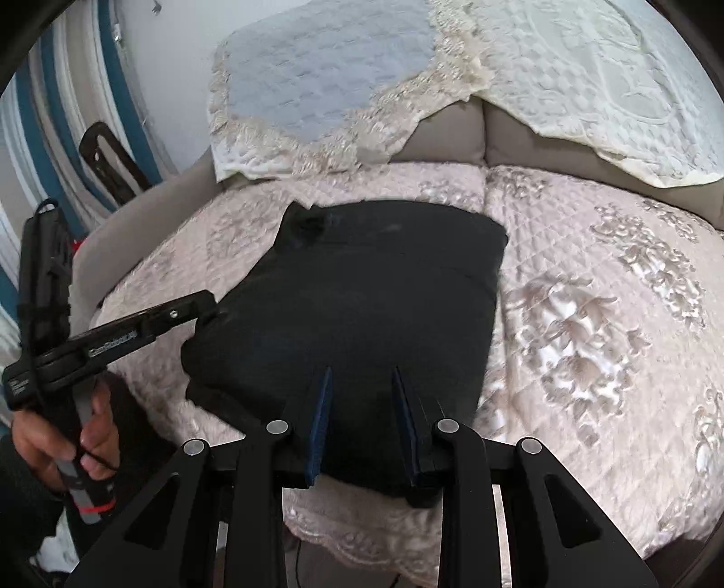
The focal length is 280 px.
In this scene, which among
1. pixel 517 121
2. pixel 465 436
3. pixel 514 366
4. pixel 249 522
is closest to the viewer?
pixel 249 522

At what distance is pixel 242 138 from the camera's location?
23.25 inches

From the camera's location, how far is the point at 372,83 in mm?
429

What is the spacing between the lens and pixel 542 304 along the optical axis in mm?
217

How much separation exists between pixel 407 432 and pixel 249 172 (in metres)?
0.712

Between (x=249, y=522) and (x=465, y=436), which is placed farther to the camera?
(x=465, y=436)

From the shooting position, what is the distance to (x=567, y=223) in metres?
0.294

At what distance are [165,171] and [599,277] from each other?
1770mm

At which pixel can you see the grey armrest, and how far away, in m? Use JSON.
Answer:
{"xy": [150, 217], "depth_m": 0.524}

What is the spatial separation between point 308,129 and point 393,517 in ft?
2.160

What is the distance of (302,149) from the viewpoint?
547 millimetres

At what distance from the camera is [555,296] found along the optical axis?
0.218m

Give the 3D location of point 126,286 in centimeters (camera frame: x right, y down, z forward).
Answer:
(-45.9, -3.1, 40.4)

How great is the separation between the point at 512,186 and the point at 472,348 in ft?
1.233

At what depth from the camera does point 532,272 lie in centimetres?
25.2

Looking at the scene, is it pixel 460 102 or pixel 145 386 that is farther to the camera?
pixel 460 102

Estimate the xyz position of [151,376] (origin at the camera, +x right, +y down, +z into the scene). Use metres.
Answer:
(-0.239, 0.085, 0.245)

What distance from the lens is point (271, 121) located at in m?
0.545
